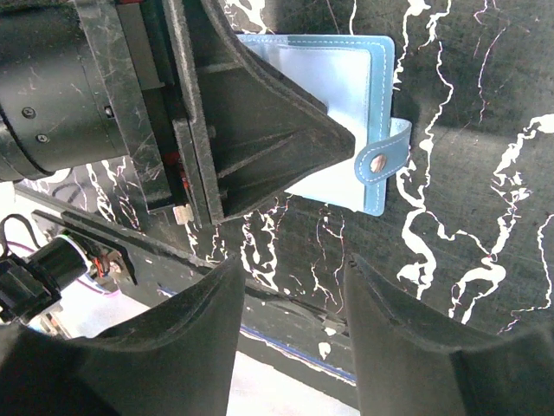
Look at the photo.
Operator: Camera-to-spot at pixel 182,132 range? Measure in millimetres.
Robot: 133 mm.
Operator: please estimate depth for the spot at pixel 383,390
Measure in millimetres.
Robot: 81 mm.
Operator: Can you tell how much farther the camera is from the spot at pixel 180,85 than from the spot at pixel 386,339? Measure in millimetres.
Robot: 50 mm.
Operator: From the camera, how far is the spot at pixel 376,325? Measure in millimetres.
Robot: 89 mm.
